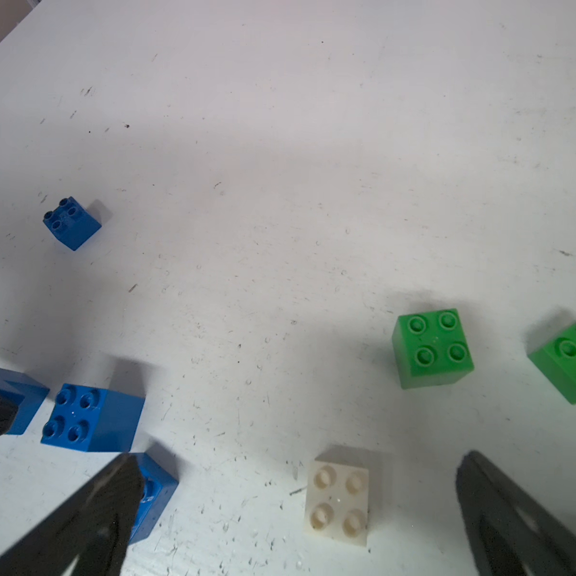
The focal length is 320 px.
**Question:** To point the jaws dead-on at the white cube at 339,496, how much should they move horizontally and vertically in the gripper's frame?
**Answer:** Right 1.9 cm; down 7.6 cm.

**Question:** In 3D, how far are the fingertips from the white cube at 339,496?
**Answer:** 8.8 cm.

